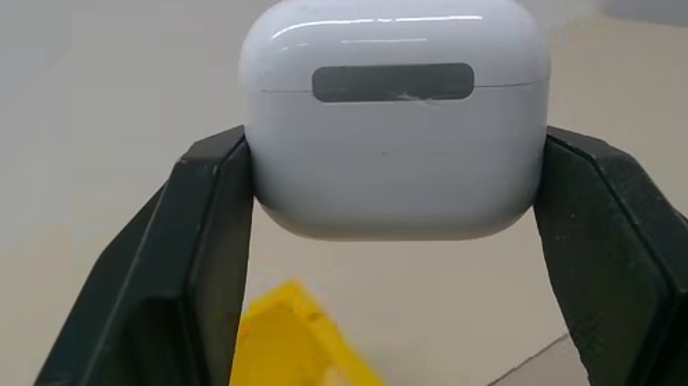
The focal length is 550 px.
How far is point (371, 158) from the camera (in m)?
0.085
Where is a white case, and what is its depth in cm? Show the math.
Pixel: (397, 100)
Edges: (248, 113), (546, 113)
Span in pixels = 546 - 248 = 298 px
Real span ≈ 4.6 cm
Distance from the camera = focal length * real span / span in pixels = 550 * 4.6 / 298 = 8.5 cm
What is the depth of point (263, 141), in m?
0.087
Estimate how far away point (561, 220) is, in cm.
8.5
